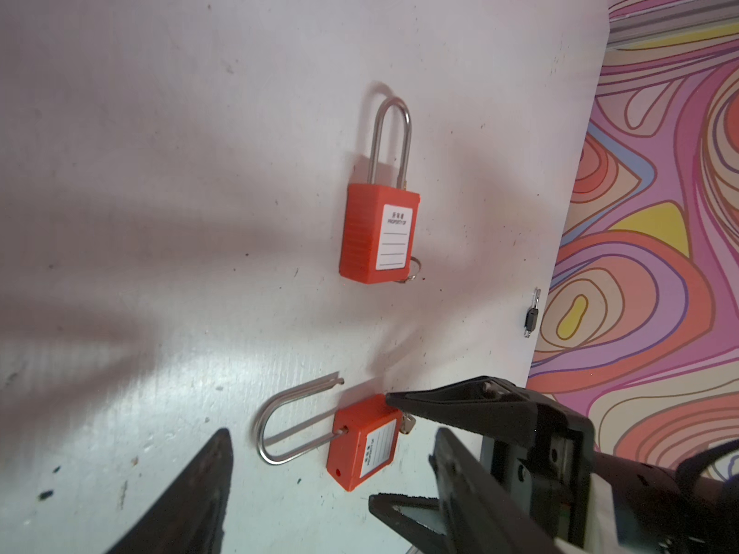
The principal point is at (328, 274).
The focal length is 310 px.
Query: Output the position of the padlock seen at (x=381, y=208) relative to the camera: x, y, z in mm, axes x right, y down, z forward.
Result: (23, -28, 147)
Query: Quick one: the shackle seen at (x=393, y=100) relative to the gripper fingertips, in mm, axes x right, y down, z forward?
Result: (33, -137, 72)
